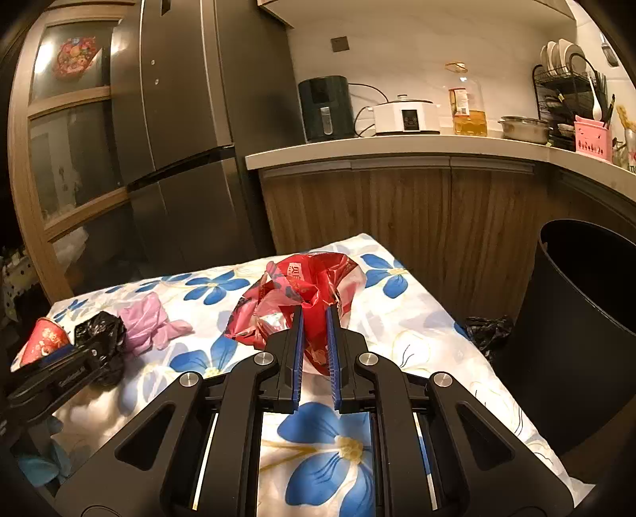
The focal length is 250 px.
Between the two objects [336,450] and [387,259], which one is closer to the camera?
[336,450]

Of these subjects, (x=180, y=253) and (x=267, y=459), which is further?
(x=180, y=253)

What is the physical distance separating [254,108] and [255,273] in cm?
72.2

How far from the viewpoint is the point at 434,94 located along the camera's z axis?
34.51 inches

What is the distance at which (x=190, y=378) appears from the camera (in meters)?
0.063

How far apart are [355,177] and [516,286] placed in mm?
694

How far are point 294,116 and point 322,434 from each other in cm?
123.9

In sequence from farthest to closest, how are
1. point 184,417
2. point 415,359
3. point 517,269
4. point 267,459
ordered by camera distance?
1. point 517,269
2. point 415,359
3. point 267,459
4. point 184,417

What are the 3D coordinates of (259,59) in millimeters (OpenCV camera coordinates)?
(-228, -795, 742)

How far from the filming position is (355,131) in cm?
96.7

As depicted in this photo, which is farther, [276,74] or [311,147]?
[276,74]

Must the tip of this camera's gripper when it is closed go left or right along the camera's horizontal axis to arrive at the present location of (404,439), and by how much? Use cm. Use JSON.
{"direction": "right", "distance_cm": 2.0}

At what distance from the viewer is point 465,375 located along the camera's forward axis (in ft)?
0.476

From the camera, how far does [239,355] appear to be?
0.621ft

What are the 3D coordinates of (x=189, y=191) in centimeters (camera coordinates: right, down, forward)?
(-43.5, -21.5, 74.3)

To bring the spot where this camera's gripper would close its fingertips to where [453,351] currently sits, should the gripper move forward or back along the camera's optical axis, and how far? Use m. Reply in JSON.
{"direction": "forward", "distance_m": 0.040}

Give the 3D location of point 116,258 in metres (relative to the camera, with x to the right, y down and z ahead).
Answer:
(-1.059, 0.028, 0.967)

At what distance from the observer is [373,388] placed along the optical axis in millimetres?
67

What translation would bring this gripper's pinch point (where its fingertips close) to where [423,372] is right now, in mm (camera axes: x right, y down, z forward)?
(82, 55, 27)

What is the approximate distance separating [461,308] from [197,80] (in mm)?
1183

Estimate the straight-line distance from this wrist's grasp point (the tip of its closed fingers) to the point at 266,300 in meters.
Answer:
0.034

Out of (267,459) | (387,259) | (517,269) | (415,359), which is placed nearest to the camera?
(267,459)

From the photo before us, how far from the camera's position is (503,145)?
0.465 meters

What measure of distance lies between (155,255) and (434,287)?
123.9 cm

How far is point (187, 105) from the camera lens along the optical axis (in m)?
0.590

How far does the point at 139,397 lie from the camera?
13.9 centimetres

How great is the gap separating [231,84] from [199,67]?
5.54 inches
